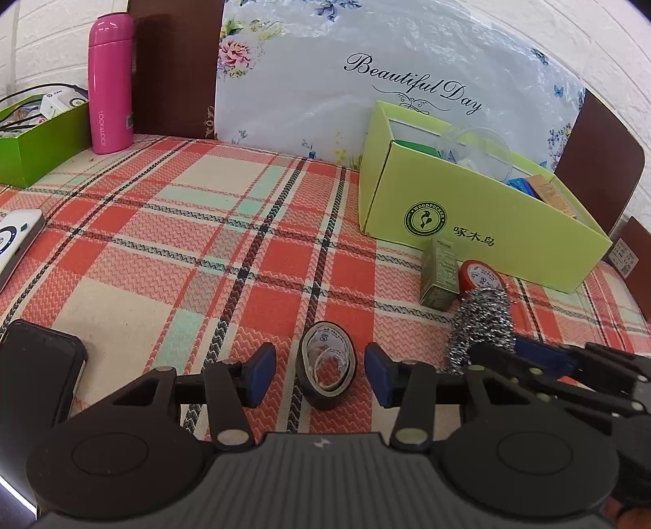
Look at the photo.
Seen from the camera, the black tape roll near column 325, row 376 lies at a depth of 15.2 cm.
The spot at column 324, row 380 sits 15.0 cm from the camera.
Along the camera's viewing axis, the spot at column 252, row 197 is 26.6 cm out.
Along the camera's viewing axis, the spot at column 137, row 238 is 20.2 cm out.
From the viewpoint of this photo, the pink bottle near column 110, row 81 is 24.7 cm away.
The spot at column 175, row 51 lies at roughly 27.9 cm from the camera.
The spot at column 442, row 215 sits 23.2 cm from the camera.
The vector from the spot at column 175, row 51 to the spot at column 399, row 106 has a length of 29.9 cm.
